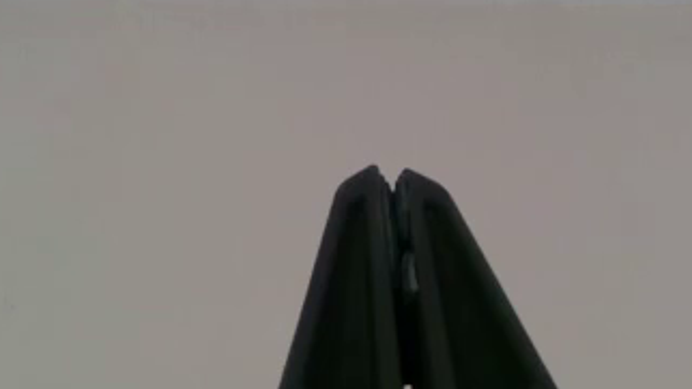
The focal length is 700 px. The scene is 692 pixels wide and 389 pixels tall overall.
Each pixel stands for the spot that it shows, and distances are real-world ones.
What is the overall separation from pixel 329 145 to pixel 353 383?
0.435 m

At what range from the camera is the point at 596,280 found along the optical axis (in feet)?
1.361

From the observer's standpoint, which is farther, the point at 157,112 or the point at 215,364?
the point at 157,112

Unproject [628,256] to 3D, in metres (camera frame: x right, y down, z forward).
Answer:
(0.173, 0.038, 0.429)

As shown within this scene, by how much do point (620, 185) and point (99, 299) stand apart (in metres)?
0.343

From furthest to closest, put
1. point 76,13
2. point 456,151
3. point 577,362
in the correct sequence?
point 76,13 → point 456,151 → point 577,362

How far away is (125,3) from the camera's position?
67.3 centimetres

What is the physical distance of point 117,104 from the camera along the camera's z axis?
550 mm

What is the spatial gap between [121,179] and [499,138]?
10.66 inches

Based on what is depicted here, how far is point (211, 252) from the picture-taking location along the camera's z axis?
1.426 feet

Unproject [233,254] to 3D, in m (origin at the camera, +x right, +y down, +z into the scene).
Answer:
(-0.070, 0.038, 0.433)

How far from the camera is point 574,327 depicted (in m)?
0.390

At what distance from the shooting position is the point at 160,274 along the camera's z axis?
0.424 m

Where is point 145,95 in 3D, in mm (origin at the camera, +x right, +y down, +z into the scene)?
(-161, -79, 559)

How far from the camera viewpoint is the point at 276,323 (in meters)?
0.396

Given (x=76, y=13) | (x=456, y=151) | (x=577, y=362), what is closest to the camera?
(x=577, y=362)

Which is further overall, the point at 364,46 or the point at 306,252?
the point at 364,46

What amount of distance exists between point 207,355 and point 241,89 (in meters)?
0.248

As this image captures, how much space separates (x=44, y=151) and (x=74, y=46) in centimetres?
14.6

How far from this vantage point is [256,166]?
493mm

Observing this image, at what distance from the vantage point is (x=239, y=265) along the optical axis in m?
0.427

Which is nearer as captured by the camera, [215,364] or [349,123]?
[215,364]

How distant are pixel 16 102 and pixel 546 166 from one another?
1.355 feet
